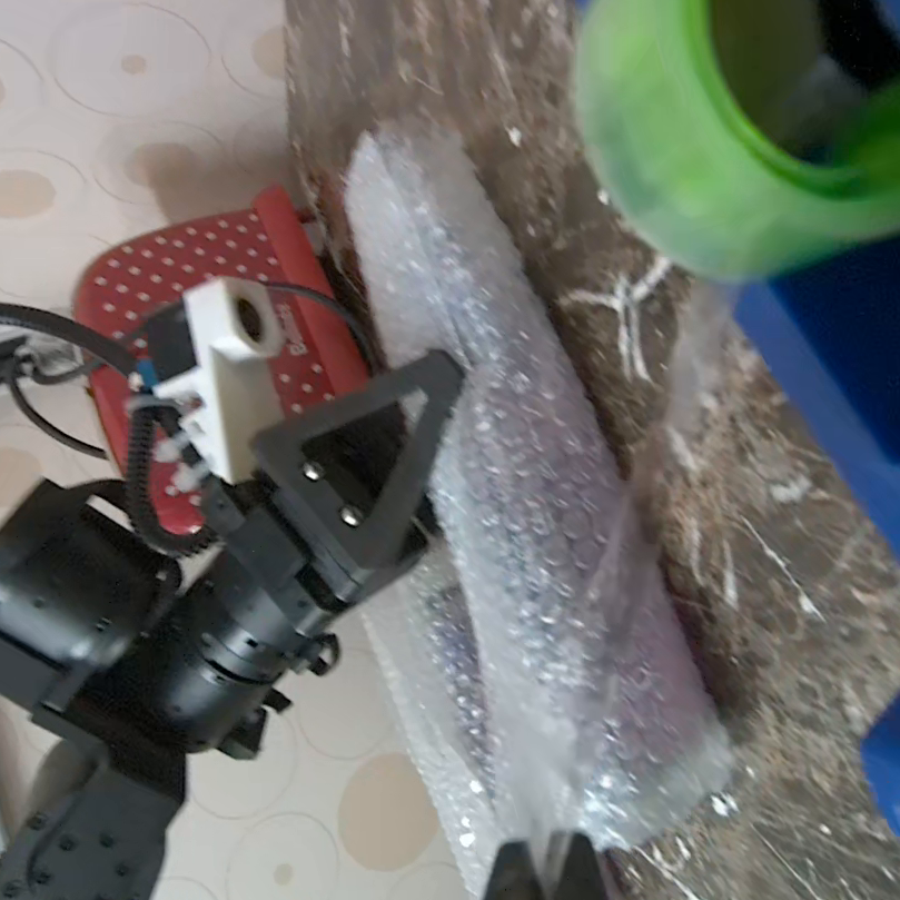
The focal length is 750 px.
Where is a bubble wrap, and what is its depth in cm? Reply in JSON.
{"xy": [552, 595], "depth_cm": 25.6}
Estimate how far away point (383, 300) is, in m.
0.302
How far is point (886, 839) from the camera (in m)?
0.211
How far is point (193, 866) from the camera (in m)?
0.718
